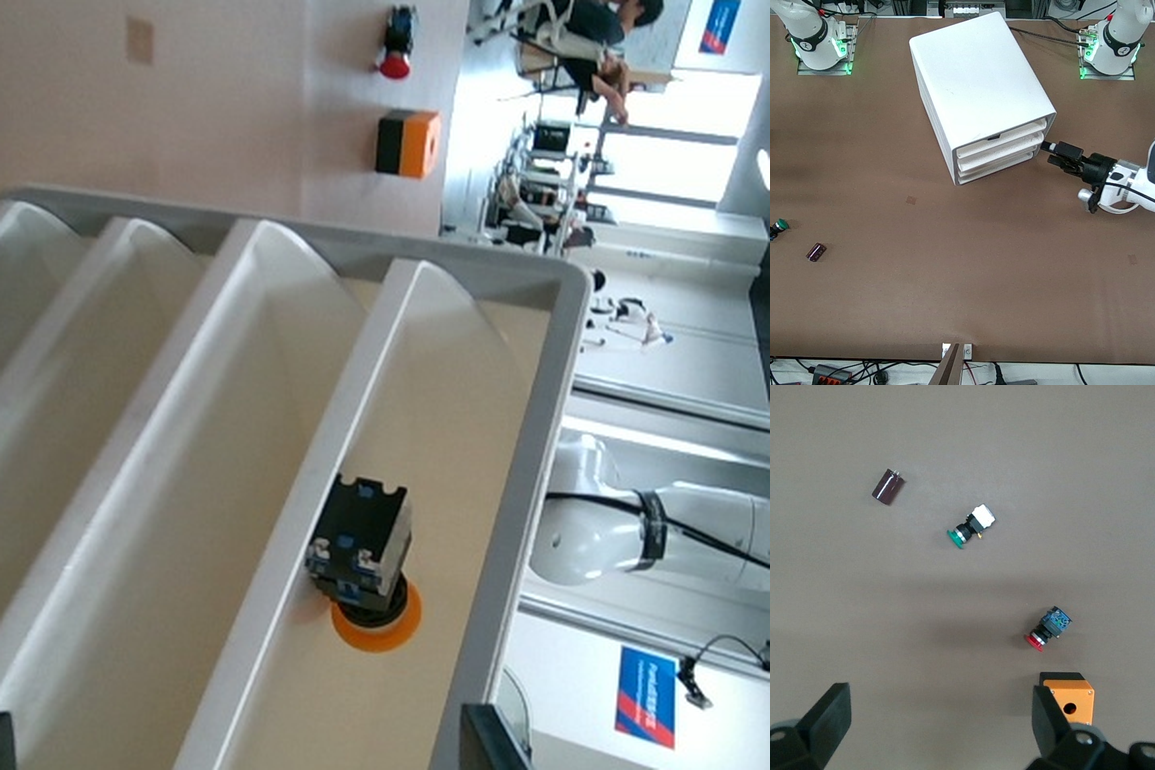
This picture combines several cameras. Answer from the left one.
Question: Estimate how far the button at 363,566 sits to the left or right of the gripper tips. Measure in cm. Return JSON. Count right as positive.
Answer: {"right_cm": 3}

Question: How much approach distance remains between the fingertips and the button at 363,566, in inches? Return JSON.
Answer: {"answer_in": 3}

